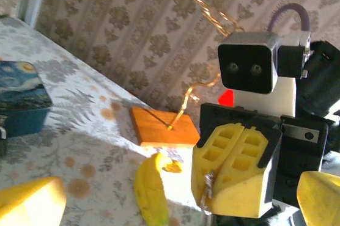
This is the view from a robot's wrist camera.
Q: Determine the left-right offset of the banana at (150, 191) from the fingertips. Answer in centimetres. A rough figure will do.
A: 5 to the left
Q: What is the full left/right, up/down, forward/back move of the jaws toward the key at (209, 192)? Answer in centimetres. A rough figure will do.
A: 2 to the right, 4 down and 3 forward
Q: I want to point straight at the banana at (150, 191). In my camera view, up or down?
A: down
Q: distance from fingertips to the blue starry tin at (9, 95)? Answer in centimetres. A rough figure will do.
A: 42
